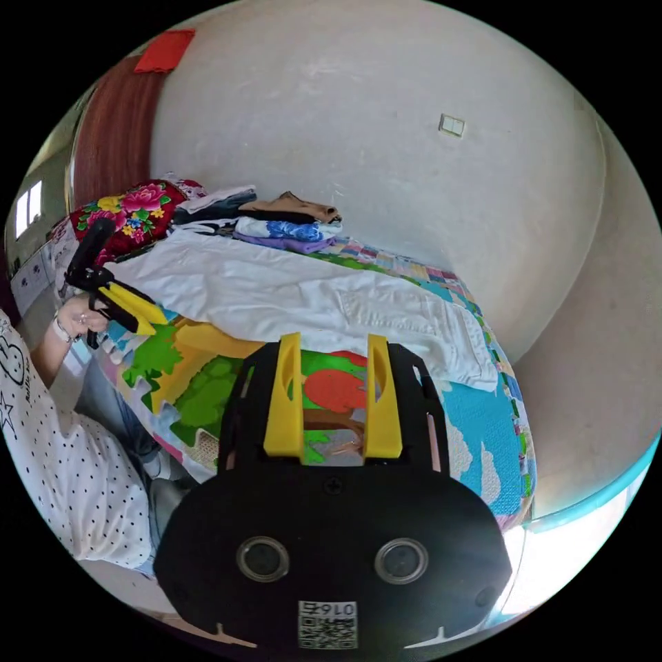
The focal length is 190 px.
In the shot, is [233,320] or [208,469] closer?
[208,469]

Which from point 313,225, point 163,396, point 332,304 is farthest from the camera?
point 313,225

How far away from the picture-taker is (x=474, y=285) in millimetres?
1233

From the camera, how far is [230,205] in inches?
30.95

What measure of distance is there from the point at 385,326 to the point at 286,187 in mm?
1186

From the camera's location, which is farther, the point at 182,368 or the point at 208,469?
the point at 182,368

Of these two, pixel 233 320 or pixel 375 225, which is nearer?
pixel 233 320

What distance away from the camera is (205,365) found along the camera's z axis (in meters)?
0.316

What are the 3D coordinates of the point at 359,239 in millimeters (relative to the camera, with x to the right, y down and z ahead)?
(166, -661, 1192)

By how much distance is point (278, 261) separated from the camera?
2.177 ft

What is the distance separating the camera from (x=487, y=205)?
2.740ft

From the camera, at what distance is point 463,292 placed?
89.9 centimetres

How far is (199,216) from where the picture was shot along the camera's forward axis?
29.83 inches

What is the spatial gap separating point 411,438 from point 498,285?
1.734 m

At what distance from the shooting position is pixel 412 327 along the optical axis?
17.97 inches

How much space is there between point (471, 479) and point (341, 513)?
37.3cm

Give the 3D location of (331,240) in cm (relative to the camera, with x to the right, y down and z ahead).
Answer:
(-1.8, -56.6, 103.4)

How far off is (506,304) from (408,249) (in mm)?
1013

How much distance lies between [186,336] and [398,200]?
126.4cm

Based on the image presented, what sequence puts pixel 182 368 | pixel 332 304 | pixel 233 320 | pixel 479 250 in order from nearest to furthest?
pixel 182 368, pixel 233 320, pixel 332 304, pixel 479 250

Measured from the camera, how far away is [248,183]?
3.306 feet

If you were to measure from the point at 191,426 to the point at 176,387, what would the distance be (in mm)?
86

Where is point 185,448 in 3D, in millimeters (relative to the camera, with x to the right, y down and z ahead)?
(-225, 164, 216)
